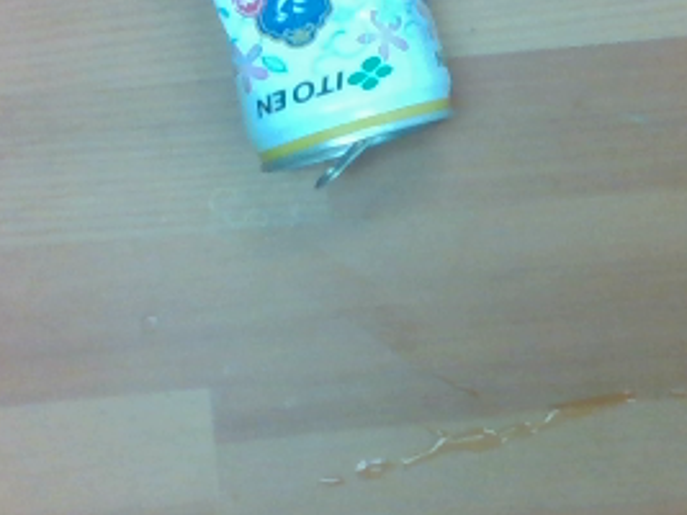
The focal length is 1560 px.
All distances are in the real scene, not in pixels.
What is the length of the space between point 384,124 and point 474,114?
0.157 feet

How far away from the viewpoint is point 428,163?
444mm

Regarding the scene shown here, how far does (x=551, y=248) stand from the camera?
442mm

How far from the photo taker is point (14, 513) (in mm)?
454

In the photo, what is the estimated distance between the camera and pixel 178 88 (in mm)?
449

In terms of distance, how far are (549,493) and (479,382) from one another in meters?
0.04

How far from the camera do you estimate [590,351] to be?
0.44m

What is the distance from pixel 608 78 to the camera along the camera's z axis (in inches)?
17.34

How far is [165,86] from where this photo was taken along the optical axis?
449 mm

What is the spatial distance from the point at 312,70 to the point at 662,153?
0.11 meters

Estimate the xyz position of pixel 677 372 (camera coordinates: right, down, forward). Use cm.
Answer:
(9.5, 3.3, 44.0)

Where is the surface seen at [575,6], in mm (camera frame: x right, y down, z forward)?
(66, -72, 441)

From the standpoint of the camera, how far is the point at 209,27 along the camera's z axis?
449 mm

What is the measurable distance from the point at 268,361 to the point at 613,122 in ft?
0.39

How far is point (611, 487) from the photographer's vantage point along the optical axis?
0.44m

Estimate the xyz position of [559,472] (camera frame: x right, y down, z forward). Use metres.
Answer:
(0.061, 0.061, 0.443)

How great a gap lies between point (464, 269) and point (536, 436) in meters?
0.05

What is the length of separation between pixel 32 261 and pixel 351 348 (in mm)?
94
